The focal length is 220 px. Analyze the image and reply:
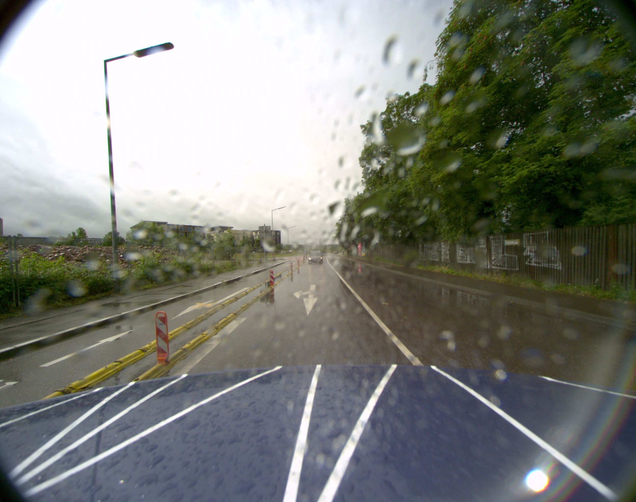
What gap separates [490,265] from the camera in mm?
10291

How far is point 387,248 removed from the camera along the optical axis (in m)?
26.2

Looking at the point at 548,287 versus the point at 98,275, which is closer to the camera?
the point at 548,287

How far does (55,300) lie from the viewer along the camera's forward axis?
664 cm

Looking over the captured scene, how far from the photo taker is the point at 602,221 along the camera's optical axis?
88.4ft

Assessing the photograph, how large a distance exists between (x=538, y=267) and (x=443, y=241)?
19.2 ft

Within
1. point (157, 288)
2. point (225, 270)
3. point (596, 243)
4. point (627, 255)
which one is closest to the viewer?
point (627, 255)

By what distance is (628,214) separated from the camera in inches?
978

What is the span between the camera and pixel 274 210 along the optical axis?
36.6 m

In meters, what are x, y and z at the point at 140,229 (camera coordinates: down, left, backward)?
(-5.20, 38.48, -48.22)

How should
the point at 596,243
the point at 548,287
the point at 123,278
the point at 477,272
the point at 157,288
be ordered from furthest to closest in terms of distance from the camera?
1. the point at 477,272
2. the point at 157,288
3. the point at 123,278
4. the point at 548,287
5. the point at 596,243

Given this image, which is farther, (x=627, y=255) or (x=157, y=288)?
(x=157, y=288)

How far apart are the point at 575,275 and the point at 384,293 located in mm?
5896

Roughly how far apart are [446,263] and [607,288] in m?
7.57

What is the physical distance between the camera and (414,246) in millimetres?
18327

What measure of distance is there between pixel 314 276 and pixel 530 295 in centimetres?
1027

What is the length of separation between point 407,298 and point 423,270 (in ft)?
29.2

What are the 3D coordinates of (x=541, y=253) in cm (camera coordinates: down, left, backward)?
(0, -805, -808)

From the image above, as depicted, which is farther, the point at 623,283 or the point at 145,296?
the point at 145,296

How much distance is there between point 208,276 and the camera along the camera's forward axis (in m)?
14.6

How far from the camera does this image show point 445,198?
351 inches

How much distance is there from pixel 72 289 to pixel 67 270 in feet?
2.11

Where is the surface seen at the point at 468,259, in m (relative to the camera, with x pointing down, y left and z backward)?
(0.33, -7.88, -11.81)
